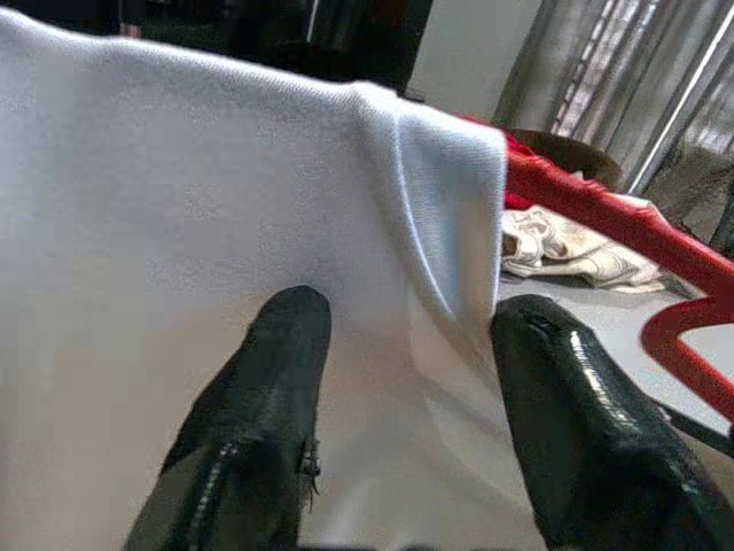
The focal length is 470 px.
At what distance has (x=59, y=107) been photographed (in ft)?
0.32

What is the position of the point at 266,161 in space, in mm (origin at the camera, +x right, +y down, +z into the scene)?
(-21, -23, 95)

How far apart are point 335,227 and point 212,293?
1.35 inches

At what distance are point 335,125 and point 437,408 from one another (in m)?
0.07

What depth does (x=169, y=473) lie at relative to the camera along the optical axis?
60mm

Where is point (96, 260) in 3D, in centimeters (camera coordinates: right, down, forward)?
(-6.5, -0.4, 11.0)

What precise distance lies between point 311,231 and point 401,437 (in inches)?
2.37

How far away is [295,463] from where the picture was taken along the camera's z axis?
0.216 ft

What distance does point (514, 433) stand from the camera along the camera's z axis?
0.09m

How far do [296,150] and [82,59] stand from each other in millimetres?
49

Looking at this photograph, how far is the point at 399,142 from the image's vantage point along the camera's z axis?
8.4cm

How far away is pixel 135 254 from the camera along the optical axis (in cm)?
10.8

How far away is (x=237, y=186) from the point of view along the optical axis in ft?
0.32

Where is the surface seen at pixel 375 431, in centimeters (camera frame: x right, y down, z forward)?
(0.1, 4.0, 12.1)

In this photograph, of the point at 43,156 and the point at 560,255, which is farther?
the point at 560,255

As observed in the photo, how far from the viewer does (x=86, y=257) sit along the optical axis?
0.362 feet

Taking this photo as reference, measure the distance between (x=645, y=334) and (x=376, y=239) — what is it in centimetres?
6.3

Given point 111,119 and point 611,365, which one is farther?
point 111,119

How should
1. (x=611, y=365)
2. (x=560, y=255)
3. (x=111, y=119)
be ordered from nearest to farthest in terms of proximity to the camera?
(x=611, y=365) < (x=111, y=119) < (x=560, y=255)

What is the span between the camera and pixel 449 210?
8.9 centimetres

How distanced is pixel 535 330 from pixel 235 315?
0.216 feet

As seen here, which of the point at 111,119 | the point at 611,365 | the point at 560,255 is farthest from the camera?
the point at 560,255

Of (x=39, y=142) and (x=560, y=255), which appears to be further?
(x=560, y=255)
